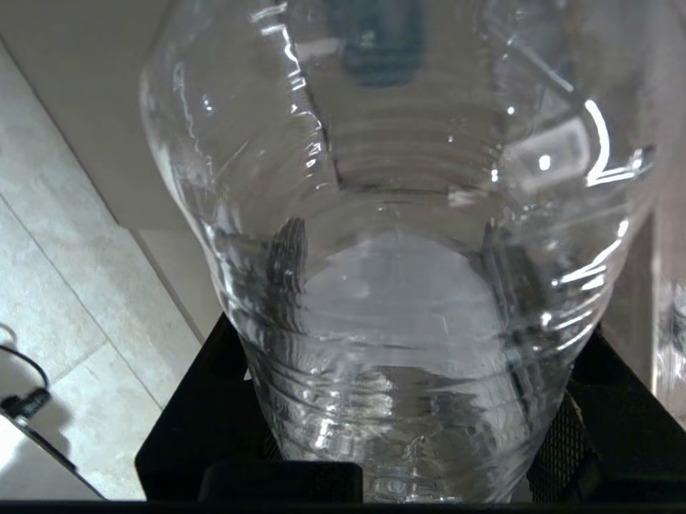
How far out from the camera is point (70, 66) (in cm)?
59.2

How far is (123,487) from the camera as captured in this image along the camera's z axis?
2.945 ft

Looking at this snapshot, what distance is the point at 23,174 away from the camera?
76.1cm

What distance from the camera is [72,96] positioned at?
0.630 m

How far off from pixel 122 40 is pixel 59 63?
0.158 m

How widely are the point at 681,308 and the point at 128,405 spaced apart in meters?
0.915

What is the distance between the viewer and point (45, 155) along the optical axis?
0.784 metres

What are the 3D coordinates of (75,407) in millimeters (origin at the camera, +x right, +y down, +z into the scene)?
(-479, 270, 832)

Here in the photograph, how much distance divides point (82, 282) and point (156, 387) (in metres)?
0.264

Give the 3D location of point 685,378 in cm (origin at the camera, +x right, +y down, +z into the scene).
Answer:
(35.6, 12.7, 46.4)

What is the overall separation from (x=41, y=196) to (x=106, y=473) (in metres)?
0.524

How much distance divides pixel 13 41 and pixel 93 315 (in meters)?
0.455

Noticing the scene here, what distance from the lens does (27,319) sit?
774 millimetres

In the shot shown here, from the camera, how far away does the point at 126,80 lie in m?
0.544

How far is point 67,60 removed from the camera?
0.588m

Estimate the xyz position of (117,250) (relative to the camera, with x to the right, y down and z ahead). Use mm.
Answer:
(-424, -13, 879)

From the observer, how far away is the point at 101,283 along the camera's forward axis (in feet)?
2.828

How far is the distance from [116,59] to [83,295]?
18.60 inches
